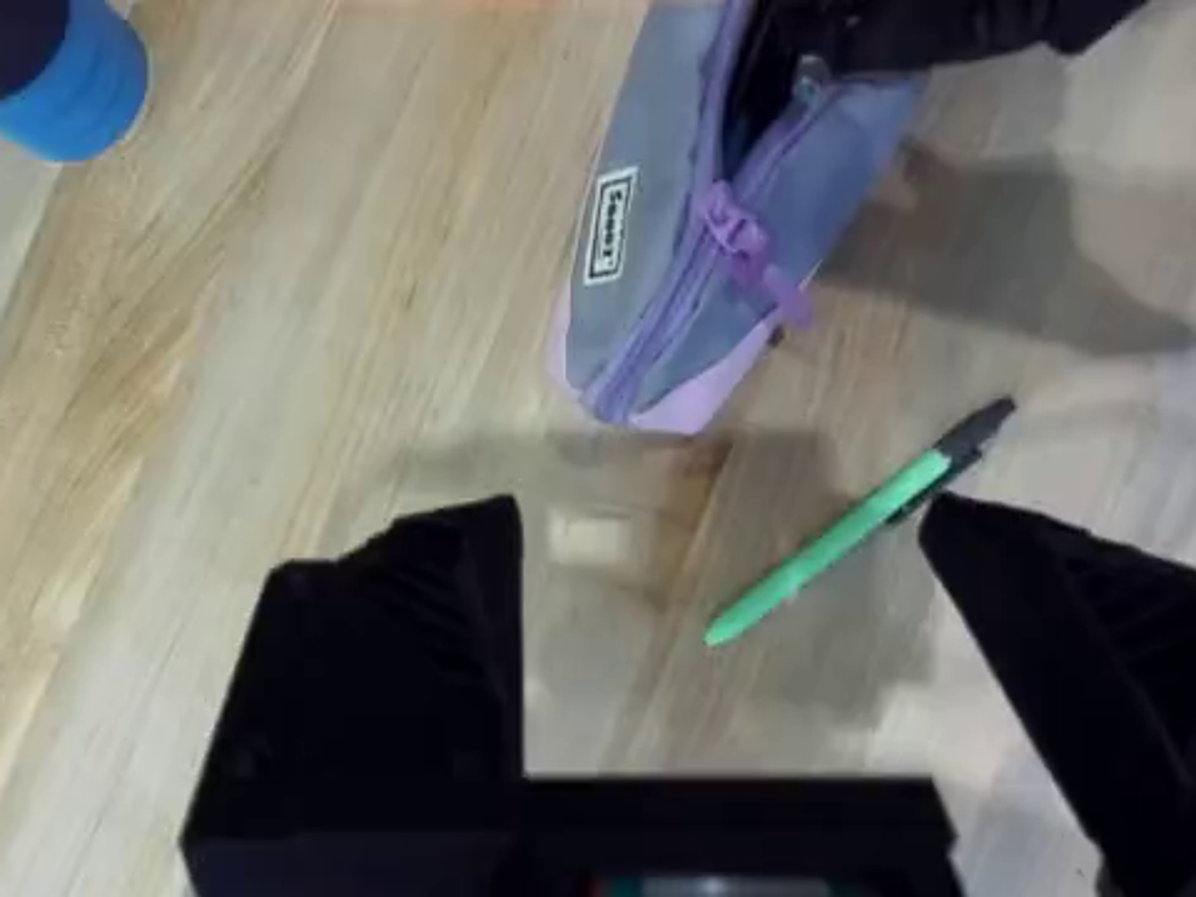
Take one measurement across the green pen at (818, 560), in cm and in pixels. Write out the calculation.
Actual size ≈ 14.6 cm
Endpoints: (712, 645), (1015, 405)
Apparent size = √((1015 - 712)² + (645 - 405)²) = 387 px
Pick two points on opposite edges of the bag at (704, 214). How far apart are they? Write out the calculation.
Actual size ≈ 13.2 cm
Endpoints: (602, 420), (782, 61)
Apparent size = √((782 - 602)² + (420 - 61)²) = 402 px
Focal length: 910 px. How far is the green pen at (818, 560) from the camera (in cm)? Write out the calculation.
Distance = focal length · actual size / apparent size = 910 · 14.6 / 387 = 34.3 cm
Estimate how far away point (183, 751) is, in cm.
38.2
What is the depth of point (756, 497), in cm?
36.0
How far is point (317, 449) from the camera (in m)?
0.38
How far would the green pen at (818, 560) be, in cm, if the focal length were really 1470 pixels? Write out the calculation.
Distance = focal length · actual size / apparent size = 1470 · 14.6 / 387 = 55.5 cm
